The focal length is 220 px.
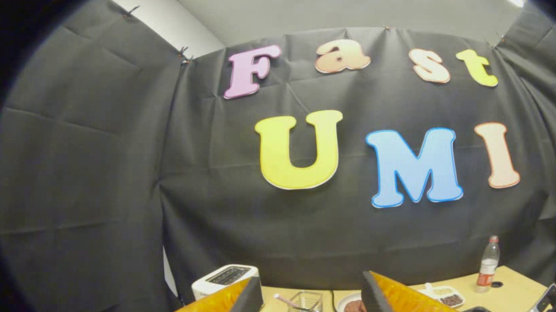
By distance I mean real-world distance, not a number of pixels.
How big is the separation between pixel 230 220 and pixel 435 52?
4.651ft

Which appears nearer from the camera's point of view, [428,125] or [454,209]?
[454,209]

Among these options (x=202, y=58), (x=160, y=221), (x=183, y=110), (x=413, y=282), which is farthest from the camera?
(x=202, y=58)

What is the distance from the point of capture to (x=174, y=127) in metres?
1.080

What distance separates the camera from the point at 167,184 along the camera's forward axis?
3.248ft

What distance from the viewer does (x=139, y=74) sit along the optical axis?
0.910 metres

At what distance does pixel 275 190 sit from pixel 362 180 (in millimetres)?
348

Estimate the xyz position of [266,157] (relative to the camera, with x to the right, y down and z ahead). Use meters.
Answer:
(-0.048, 0.006, 0.900)

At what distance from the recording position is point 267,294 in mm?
687

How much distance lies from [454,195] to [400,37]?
96.8 cm

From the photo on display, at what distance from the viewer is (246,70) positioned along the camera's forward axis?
1.100 meters

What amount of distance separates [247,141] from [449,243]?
0.994 metres

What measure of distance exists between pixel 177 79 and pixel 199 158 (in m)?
0.691

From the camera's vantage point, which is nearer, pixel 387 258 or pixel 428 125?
pixel 387 258

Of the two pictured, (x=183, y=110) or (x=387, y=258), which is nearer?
(x=387, y=258)

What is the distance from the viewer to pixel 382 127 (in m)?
0.793

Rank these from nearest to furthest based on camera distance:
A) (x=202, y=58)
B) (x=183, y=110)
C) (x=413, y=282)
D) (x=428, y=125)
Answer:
(x=413, y=282) < (x=428, y=125) < (x=183, y=110) < (x=202, y=58)

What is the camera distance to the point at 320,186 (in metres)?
0.803

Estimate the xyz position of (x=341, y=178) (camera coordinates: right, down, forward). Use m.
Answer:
(0.240, 0.096, 0.788)

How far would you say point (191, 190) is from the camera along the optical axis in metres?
0.959

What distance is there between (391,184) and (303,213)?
14.42 inches

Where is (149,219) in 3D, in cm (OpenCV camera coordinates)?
(-61.6, 30.6, 84.0)

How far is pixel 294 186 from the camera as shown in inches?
32.80
